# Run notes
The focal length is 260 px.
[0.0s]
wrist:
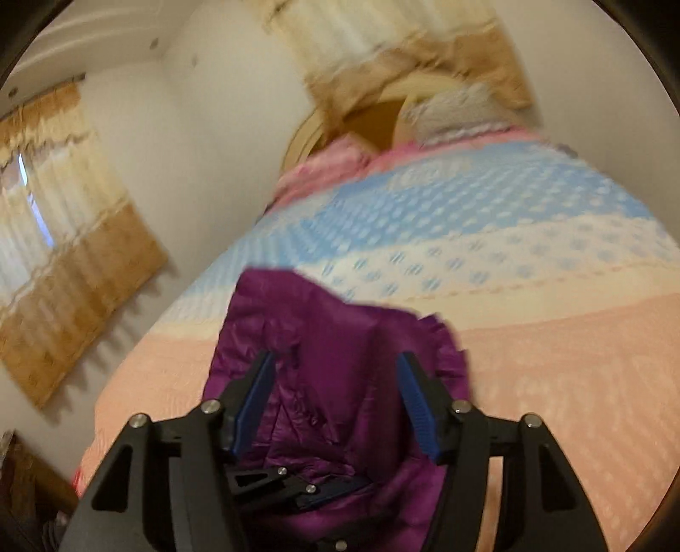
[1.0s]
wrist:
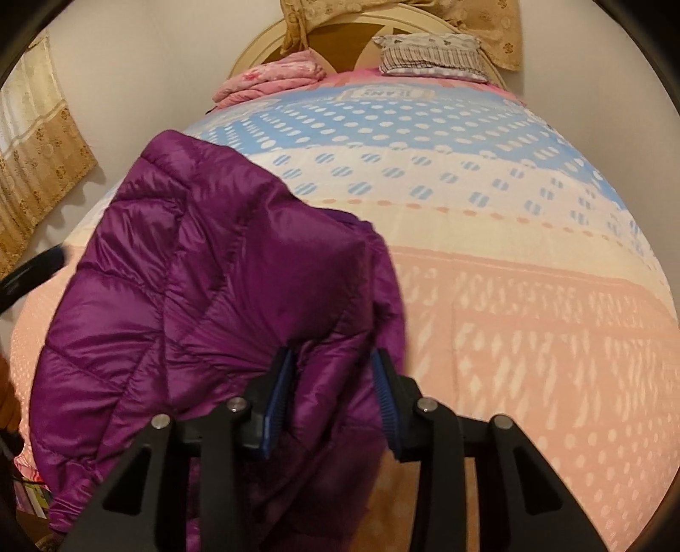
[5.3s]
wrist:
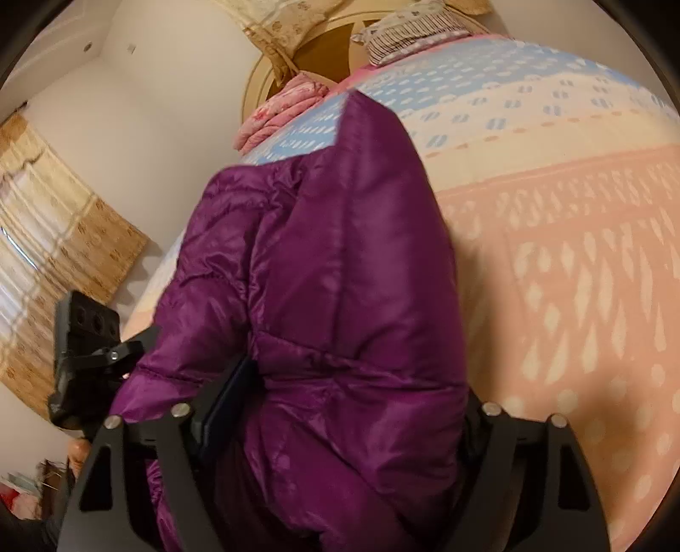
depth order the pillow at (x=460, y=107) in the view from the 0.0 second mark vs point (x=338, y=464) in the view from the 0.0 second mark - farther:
The pillow at (x=460, y=107) in the view from the 0.0 second mark.
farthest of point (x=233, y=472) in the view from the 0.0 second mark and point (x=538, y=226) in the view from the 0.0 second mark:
Point (x=538, y=226) in the view from the 0.0 second mark.
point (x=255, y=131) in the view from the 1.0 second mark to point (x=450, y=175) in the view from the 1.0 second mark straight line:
19.8 inches.
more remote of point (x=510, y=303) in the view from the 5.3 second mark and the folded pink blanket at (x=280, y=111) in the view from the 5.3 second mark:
The folded pink blanket at (x=280, y=111) in the view from the 5.3 second mark.
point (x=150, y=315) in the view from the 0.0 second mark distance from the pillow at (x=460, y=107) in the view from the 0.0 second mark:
93.6 inches.
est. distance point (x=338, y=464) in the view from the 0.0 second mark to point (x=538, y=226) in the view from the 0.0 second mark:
17.9 inches.
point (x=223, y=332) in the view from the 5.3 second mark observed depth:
4.4 inches.
